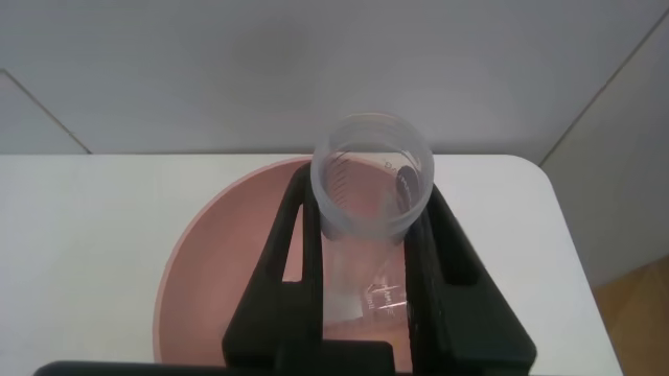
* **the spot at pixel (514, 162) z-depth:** 27.8 cm
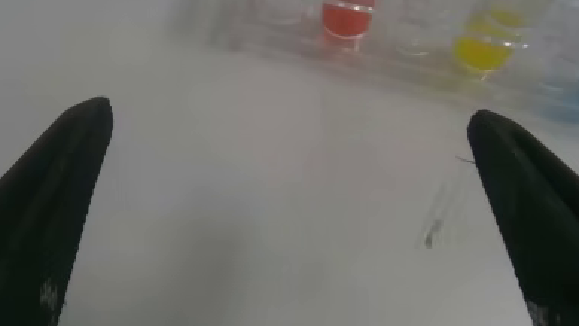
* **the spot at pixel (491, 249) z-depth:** 26.2 cm
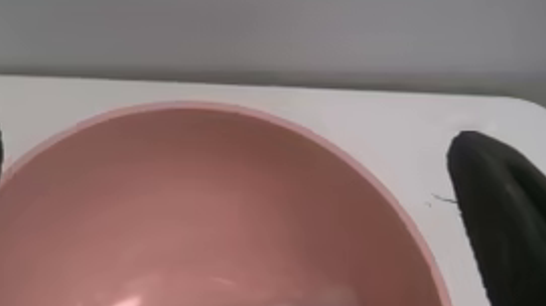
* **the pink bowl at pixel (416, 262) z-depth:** 20.0 cm
